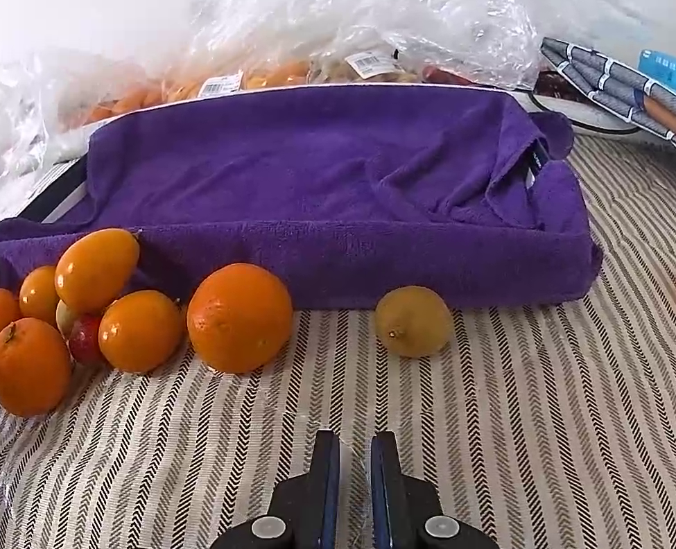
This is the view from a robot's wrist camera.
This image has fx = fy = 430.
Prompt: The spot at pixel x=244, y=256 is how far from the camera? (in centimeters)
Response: 17.0 centimetres

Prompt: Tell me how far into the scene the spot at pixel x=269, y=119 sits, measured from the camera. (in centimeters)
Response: 33.3 centimetres

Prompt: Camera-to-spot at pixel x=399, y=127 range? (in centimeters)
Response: 30.6 centimetres

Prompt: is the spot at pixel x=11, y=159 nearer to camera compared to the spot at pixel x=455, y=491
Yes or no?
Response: No

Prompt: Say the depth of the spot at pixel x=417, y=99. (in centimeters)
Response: 31.0 centimetres

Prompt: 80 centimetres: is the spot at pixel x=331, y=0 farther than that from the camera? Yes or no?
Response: No

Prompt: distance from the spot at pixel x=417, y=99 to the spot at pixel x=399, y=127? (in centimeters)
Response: 3.0 centimetres

